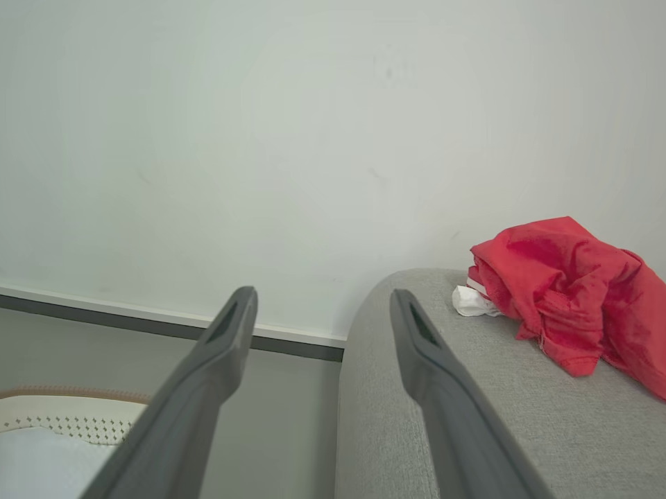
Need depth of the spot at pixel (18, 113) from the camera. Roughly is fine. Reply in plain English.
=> 59 cm or so.
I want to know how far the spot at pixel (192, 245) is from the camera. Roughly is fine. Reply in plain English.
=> 68 cm from the camera.
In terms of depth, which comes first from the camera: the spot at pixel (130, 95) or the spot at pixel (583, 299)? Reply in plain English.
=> Going with the spot at pixel (583, 299).
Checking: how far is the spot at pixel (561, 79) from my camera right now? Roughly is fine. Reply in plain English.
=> Roughly 53 cm from the viewpoint.
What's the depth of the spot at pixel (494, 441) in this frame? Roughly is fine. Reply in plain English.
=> About 6 cm.
